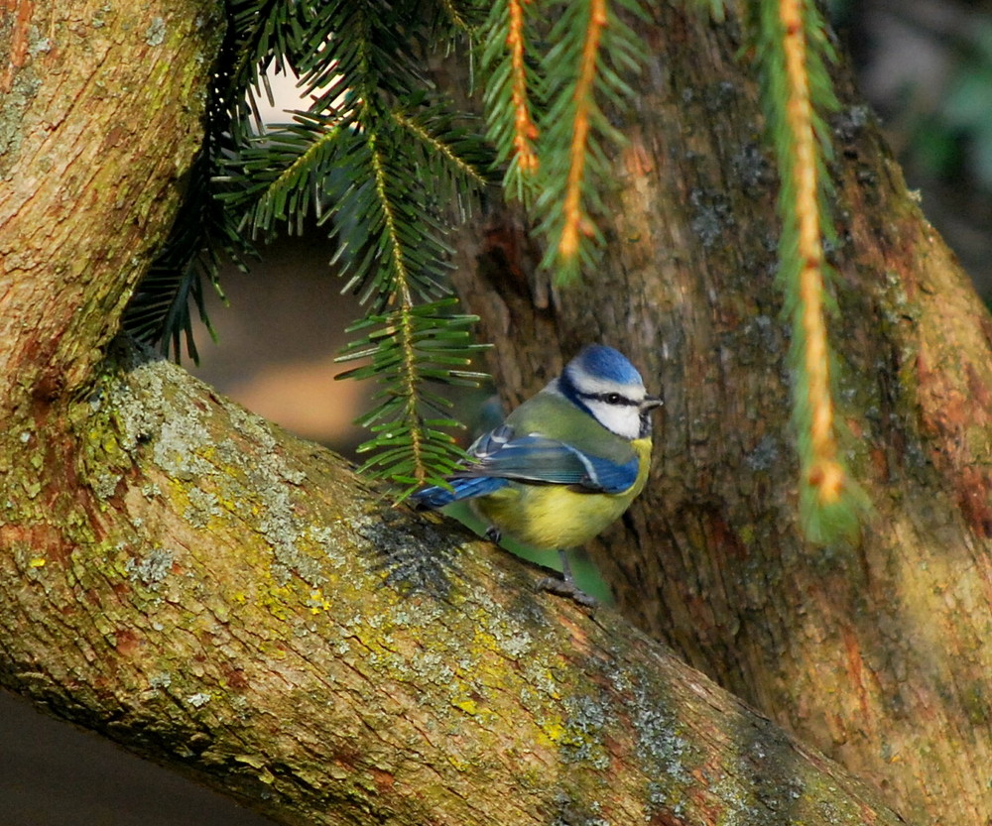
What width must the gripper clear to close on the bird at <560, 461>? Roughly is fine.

6 cm.

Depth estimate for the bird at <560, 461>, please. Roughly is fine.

65 cm.

